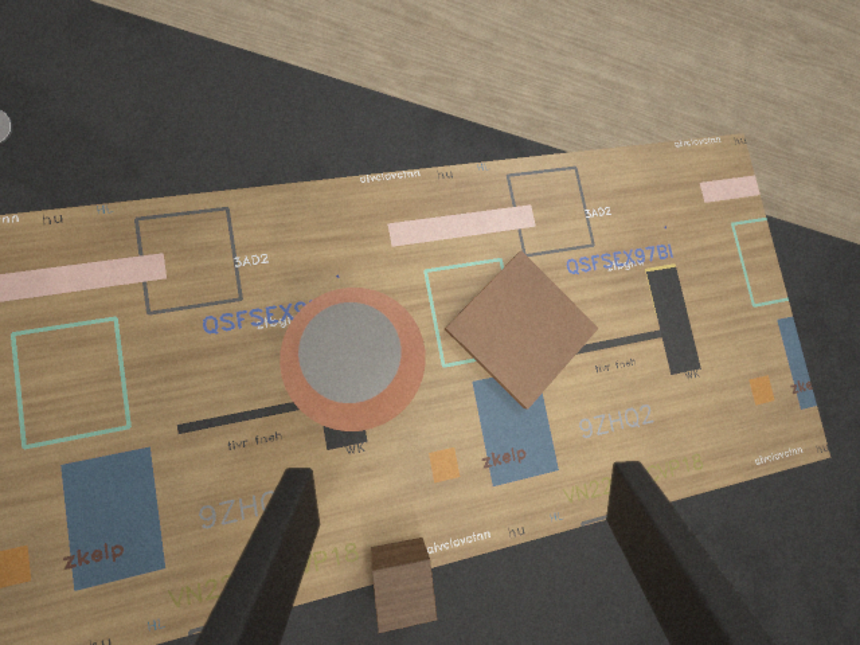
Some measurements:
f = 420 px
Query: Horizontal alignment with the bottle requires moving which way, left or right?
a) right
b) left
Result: b) left
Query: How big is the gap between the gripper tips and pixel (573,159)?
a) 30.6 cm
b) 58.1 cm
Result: a) 30.6 cm
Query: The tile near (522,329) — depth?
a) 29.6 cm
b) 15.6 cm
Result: a) 29.6 cm
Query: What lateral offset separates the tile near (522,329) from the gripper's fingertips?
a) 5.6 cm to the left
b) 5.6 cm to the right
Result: b) 5.6 cm to the right
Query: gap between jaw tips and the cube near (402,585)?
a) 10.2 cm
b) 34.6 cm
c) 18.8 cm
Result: c) 18.8 cm
